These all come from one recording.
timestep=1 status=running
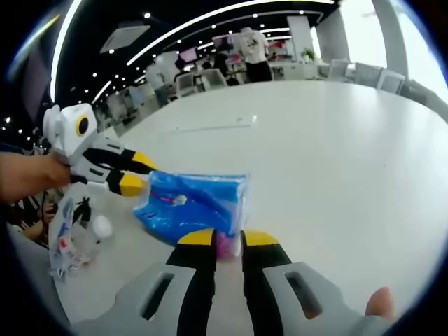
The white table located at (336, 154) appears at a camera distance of 18cm.
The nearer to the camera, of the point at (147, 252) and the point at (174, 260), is the point at (174, 260).
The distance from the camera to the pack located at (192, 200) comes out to 14cm.
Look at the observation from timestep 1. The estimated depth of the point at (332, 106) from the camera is 31cm.
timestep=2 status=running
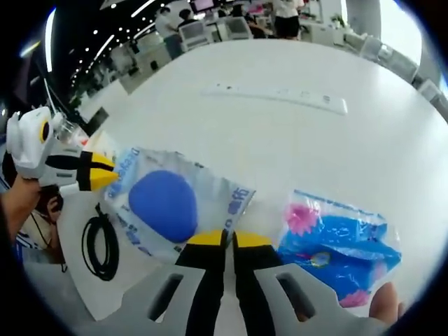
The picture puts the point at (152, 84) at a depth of 46cm.
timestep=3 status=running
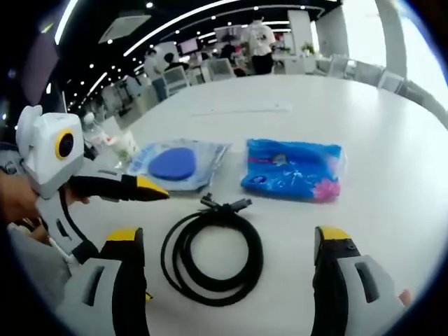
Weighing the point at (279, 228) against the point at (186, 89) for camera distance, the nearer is the point at (279, 228).
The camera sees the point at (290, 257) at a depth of 12cm.
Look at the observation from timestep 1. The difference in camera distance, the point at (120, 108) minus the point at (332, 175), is 360cm.
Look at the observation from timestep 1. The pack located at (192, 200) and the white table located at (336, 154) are 20cm apart.
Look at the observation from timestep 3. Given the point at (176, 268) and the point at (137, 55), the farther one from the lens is the point at (137, 55).
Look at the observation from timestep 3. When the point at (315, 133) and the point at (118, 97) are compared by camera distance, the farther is the point at (118, 97).
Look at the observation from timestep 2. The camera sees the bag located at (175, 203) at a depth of 15cm.
